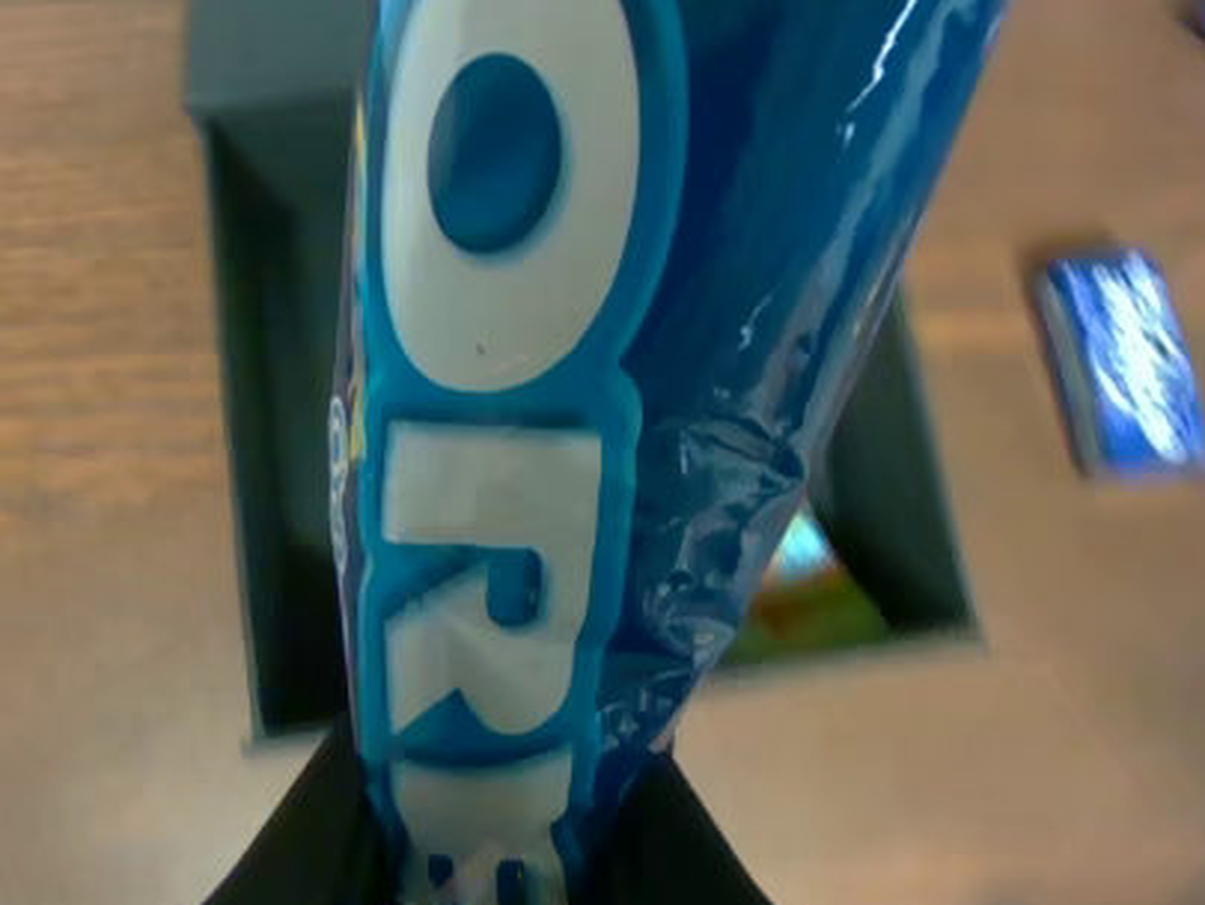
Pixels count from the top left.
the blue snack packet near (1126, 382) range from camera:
0.329 m
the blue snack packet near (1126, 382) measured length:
0.078 m
